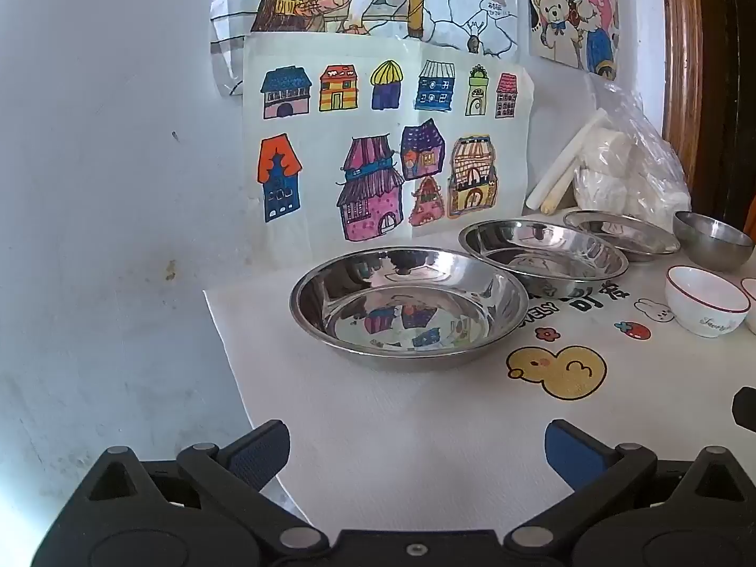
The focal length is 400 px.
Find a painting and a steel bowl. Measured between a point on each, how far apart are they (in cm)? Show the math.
Painting: pixel (572, 33), depth ≈ 45.5 cm
Steel bowl: pixel (399, 308), depth ≈ 30.9 cm
Gap across the image ≈ 51.4 cm
Depth gap = 45.5 - 30.9 = 14.6 cm
Total distance = sqrt(gap across the image^2 + depth gap^2) = sqrt(51.4^2 + 14.6^2) = 53.4 cm
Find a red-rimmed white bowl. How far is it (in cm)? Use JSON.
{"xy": [708, 306], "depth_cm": 25.5}
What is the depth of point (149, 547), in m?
0.05
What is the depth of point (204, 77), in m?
0.26
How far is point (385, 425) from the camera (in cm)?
21.0
